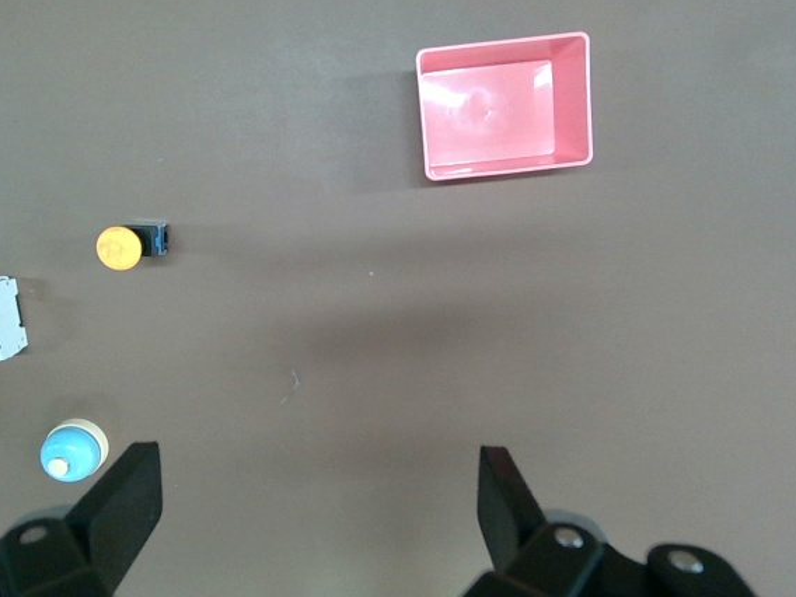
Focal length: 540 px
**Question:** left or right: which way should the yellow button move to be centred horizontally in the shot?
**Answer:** right

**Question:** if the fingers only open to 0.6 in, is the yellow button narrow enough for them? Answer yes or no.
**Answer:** no

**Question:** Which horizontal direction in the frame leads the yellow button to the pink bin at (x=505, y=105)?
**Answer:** right

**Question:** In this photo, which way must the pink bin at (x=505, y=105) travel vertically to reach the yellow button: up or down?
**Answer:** down

